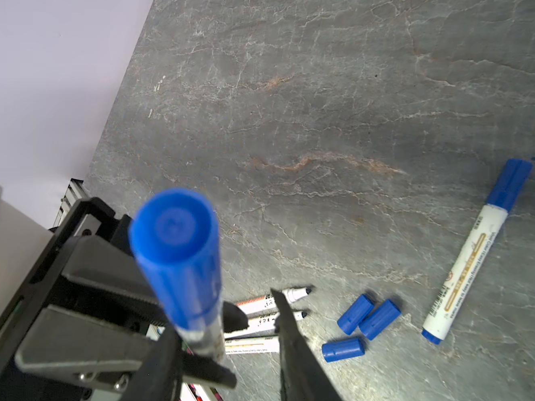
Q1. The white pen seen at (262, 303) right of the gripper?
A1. yes

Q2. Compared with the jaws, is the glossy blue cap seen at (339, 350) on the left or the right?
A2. right

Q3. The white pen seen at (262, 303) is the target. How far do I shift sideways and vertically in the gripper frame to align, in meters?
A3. right by 0.037 meters; down by 0.157 meters

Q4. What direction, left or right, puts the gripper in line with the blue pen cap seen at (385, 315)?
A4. right

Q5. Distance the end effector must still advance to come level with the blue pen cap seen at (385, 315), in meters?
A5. 0.088 meters

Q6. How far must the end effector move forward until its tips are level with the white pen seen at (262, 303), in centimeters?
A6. 14.4 centimeters

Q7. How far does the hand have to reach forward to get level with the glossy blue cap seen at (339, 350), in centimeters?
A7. 8.6 centimeters

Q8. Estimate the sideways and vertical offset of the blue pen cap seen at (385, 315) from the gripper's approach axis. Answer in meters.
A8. right by 0.128 meters; down by 0.104 meters

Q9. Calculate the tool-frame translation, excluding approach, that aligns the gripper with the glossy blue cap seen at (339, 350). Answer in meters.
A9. right by 0.097 meters; down by 0.143 meters

